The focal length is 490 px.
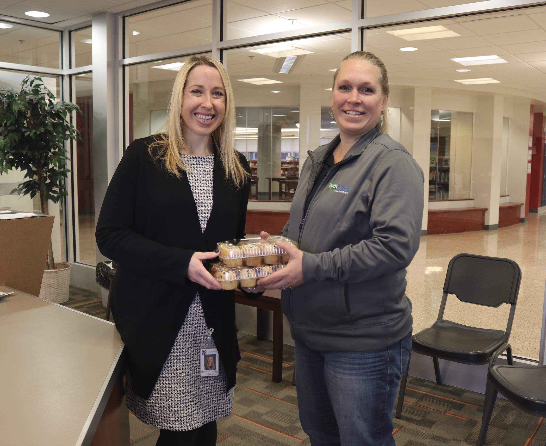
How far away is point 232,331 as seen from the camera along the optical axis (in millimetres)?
1771

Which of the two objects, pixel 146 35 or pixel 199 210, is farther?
pixel 146 35

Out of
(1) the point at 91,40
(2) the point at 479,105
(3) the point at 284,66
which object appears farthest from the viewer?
(1) the point at 91,40

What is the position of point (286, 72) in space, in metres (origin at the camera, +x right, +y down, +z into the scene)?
(0.12, -1.43, 4.64)

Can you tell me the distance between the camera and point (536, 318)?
367cm

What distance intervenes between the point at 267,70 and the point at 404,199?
3.59 metres

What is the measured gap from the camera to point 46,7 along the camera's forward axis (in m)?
5.24

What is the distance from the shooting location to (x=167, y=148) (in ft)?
5.56

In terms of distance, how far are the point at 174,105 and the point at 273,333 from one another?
2.31 metres

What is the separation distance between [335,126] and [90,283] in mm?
3698

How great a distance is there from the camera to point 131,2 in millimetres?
5109

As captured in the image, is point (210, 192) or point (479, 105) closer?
point (210, 192)

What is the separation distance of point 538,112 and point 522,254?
1.04m

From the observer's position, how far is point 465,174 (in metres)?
4.04

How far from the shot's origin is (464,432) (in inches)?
115

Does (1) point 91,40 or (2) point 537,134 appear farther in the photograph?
(1) point 91,40

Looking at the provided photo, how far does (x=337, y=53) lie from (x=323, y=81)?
0.27 meters

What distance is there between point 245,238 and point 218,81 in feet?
1.83

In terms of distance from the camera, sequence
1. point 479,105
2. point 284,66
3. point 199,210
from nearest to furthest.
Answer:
point 199,210 → point 479,105 → point 284,66

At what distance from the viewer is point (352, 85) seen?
1599 millimetres

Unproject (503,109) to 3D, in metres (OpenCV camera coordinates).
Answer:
(1.74, -0.86, 3.68)

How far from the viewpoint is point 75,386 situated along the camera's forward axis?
1332 mm

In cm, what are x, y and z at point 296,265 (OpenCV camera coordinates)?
(7, 13, 147)
